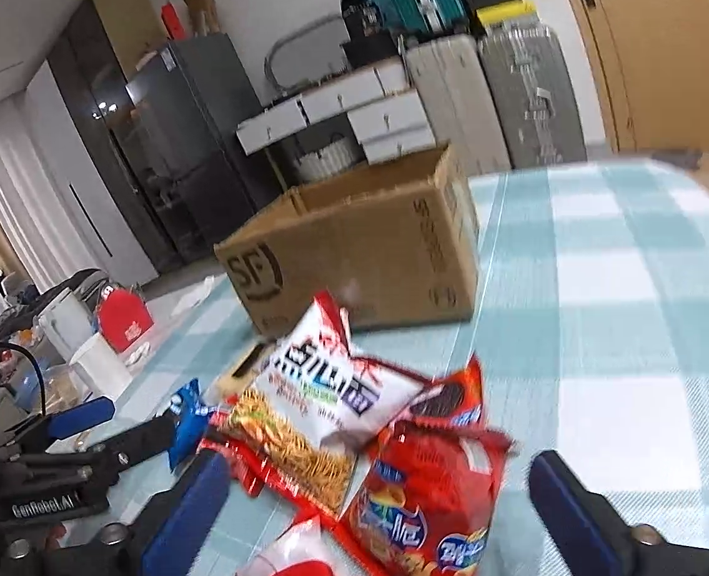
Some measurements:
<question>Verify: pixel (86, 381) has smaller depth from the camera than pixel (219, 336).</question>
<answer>no</answer>
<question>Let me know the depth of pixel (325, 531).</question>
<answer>about 0.6 ft</answer>
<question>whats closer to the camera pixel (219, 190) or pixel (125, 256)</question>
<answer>pixel (219, 190)</answer>
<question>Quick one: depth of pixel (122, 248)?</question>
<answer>about 10.6 ft</answer>
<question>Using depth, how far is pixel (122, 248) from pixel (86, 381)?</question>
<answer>about 10.3 ft</answer>
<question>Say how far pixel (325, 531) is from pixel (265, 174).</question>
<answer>about 8.3 ft</answer>
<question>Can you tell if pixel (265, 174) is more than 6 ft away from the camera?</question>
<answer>yes</answer>
